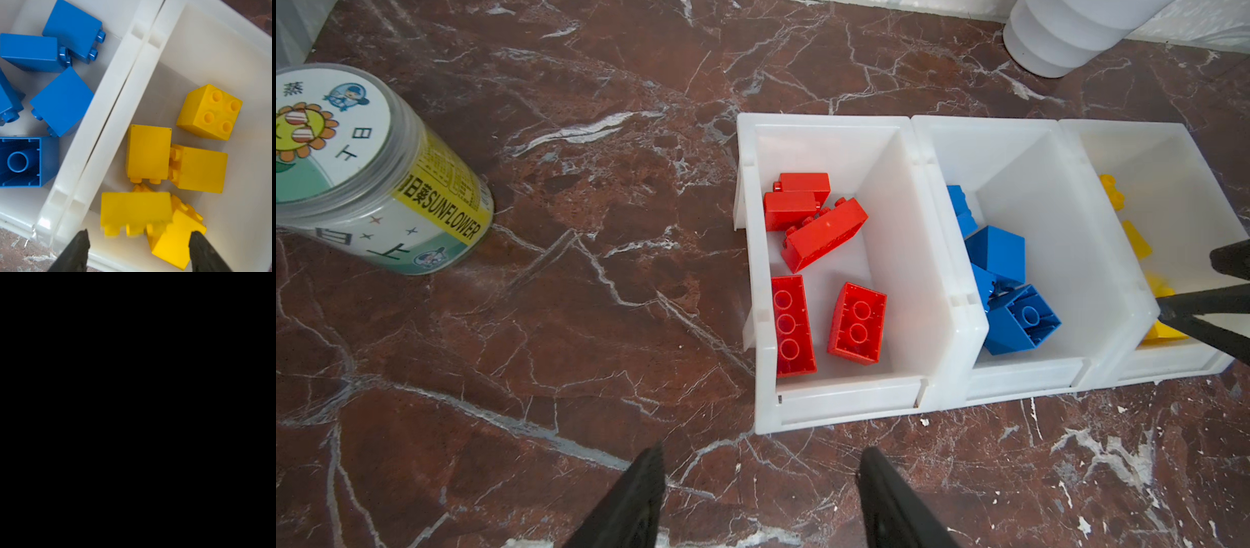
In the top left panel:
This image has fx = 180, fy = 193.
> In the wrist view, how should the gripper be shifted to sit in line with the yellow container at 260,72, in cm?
8.1 centimetres right; 7.0 centimetres up.
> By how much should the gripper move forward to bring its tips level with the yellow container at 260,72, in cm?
5.7 centimetres.
